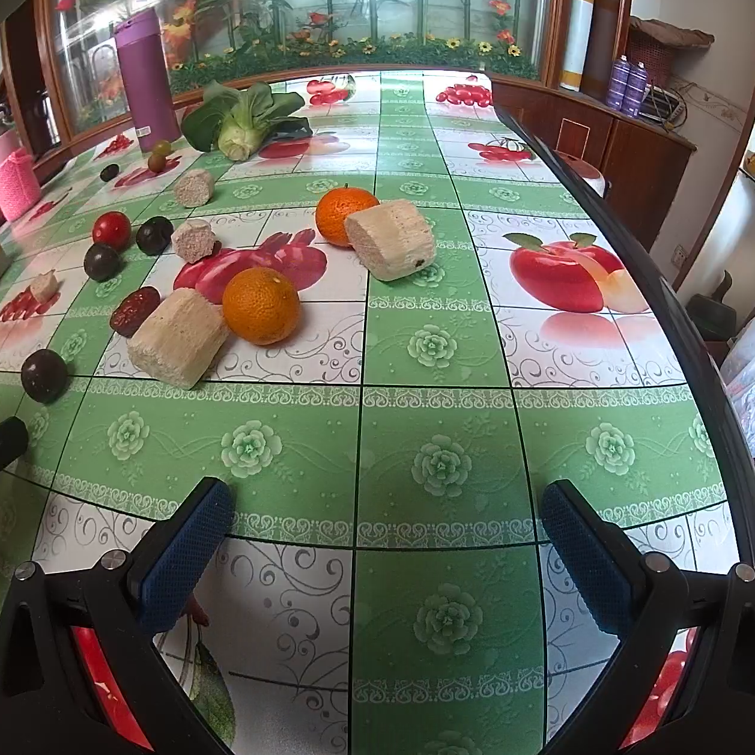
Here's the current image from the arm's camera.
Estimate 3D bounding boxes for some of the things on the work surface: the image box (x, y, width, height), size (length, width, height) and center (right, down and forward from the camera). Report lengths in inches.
- orange fruit: [222, 267, 78, 78], [1.1, 0.9, 1.1], [-1.8, -0.9, 5.6] in

